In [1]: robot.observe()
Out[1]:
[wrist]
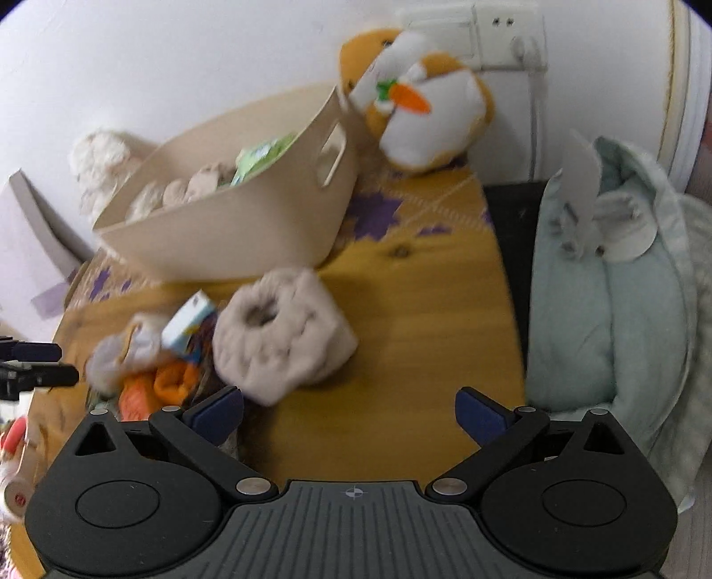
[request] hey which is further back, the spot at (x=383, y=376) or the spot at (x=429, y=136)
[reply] The spot at (x=429, y=136)
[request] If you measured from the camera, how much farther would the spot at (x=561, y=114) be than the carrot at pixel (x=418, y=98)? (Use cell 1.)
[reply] About 6.2 centimetres
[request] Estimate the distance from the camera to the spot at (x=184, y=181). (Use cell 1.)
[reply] About 41.8 centimetres
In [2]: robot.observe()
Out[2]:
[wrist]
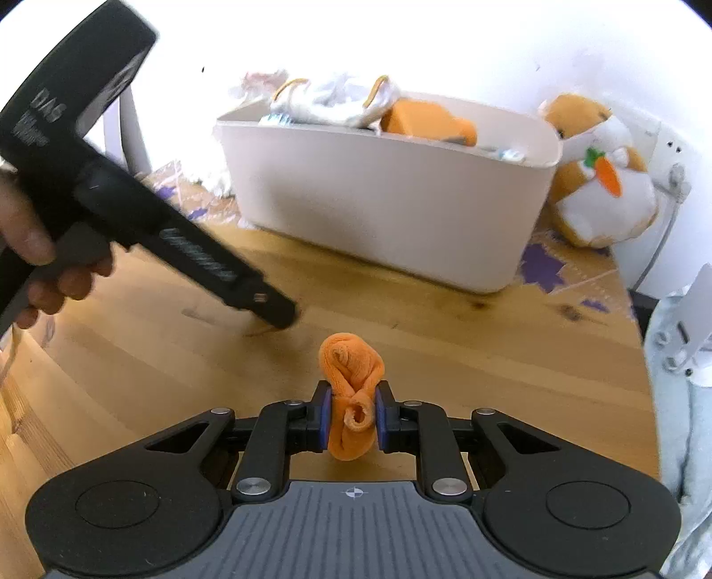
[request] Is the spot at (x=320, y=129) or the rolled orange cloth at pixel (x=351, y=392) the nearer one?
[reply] The rolled orange cloth at pixel (x=351, y=392)
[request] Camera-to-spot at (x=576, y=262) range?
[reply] About 30.1 centimetres
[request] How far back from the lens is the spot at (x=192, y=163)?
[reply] About 40.8 centimetres
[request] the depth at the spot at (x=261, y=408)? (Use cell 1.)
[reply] About 25.3 centimetres
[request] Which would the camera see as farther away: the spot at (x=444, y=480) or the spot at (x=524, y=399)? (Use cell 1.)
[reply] The spot at (x=524, y=399)
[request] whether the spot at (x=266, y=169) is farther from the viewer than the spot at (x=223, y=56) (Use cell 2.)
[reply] No
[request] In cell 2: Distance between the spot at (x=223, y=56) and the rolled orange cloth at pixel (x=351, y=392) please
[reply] About 55.0 centimetres
